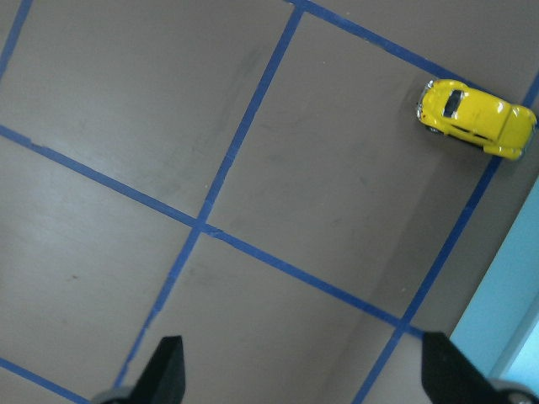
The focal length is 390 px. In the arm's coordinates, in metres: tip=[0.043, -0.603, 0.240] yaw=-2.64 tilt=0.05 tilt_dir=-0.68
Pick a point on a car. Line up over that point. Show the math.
Car: at (451, 108)
Where the gripper would land: (287, 241)
Gap right in the picture ≈ 0.151 m
Gap up in the picture ≈ 0.125 m
Picture right, in the arm's axes = (cos(yaw), sin(yaw)) = (cos(-2.64), sin(-2.64)) = (-0.877, -0.481)
Picture up, in the arm's axes = (-sin(yaw), cos(yaw)) = (0.481, -0.877)
Move = gap right · picture right + gap up · picture up = 0.151 · (-0.877, -0.481) + 0.125 · (0.481, -0.877) = (-0.072, -0.182) m
Target = tip + move = (0.043, -0.603) + (-0.072, -0.182) = (-0.029, -0.785) m
Distance to move = √((-0.072)² + (-0.182)²) = 0.196 m
Lined up before the move (within 0.02 m)? 0.196 ≥ 0.02, so no
